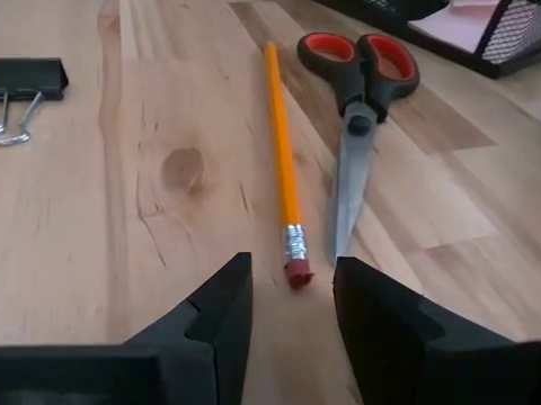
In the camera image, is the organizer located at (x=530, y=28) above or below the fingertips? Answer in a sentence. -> The organizer located at (x=530, y=28) appears above the fingertips in the camera image.
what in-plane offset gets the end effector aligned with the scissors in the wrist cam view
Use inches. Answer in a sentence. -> For the TCP to aim directly at the scissors, the required in-plane correction is 1.5 in right and 2.3 in up.
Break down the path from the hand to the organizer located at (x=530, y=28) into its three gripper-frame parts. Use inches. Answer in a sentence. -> Using the gripper's own axes, the move from the fingertips to the organizer located at (x=530, y=28) is 6.7 in right, 3.2 in up and 6.9 in forward.
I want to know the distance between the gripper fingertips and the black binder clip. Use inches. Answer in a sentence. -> Right now, the black binder clip is 6.2 in from the gripper tips.
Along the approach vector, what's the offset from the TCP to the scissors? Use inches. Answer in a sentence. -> Measured along the approach axis, the fingertips are short of the scissors by 5.1 in.
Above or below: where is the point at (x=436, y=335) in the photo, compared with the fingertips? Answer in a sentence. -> In the photo, the point at (x=436, y=335) is below the fingertips.
